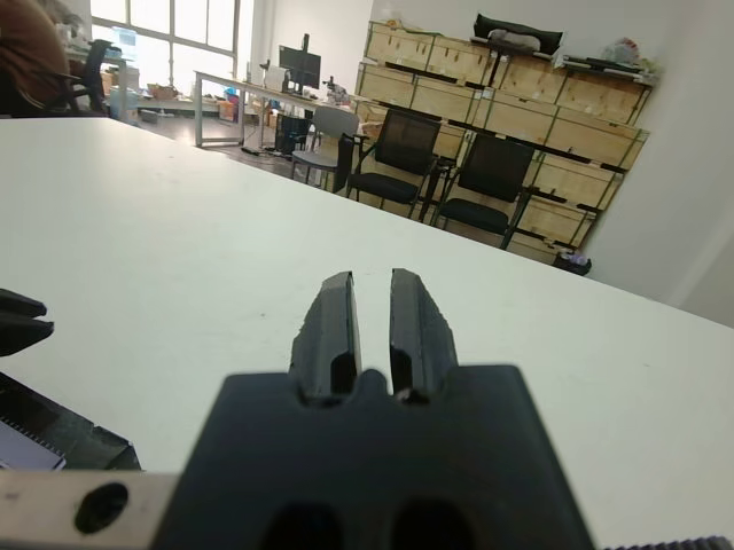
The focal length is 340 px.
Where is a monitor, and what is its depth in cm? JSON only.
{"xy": [304, 65], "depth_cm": 350.0}
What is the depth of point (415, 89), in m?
2.677
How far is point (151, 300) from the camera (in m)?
0.262
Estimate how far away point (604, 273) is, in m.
2.363
